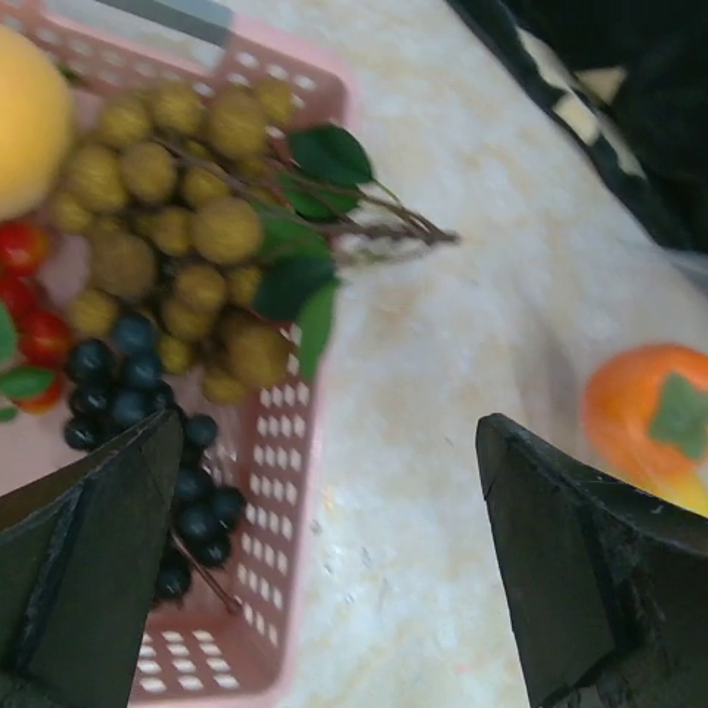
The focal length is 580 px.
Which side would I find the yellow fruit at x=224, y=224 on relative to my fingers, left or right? Left.
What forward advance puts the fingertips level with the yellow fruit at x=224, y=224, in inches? Roughly 4.0 in.
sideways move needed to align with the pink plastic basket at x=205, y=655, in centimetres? 5.3 cm left.
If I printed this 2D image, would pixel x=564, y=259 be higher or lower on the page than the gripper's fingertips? Higher.
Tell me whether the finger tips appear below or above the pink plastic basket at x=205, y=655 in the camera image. Above.
